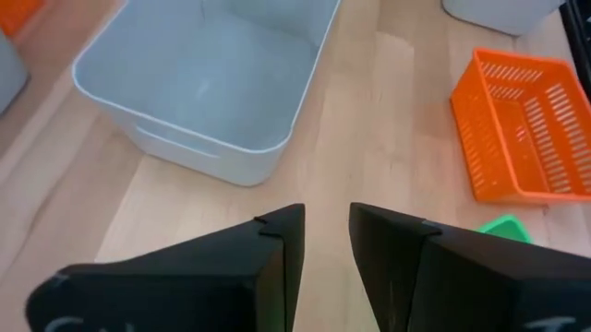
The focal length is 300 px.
Distance of point x=87, y=124 from the lens?
Options: 0.476 meters | 0.249 meters
0.249 meters
Point x=370, y=198 is less than 0.2 meters from camera, true?
Options: Yes | No
No
Estimate the distance between the camera and point x=379, y=245.
Options: 0.080 meters | 0.044 meters
0.080 meters
Is point x=380, y=72 more in the foreground than point x=50, y=162?
Options: No | Yes
No
Say the depth of point x=147, y=112.
Options: 0.553 meters | 1.159 meters | 0.126 meters | 0.264 meters
0.264 meters
Looking at this photo, what's the depth of point x=139, y=89?
Options: 0.520 meters | 0.129 meters | 0.259 meters | 0.064 meters
0.259 meters
What's the distance between point x=380, y=72 and point x=379, y=245?
Options: 0.299 meters | 0.178 meters | 0.106 meters
0.299 meters
